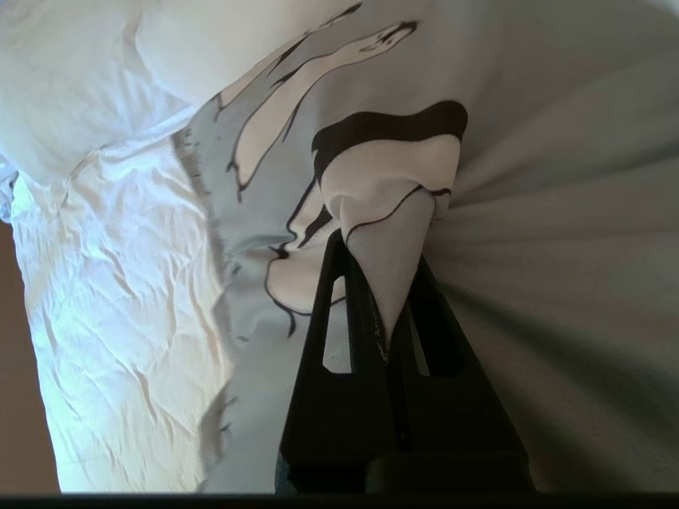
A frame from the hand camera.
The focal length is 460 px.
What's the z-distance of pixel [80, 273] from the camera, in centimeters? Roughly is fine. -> 114 cm.
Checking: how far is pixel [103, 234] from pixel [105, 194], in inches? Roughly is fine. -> 4 in.
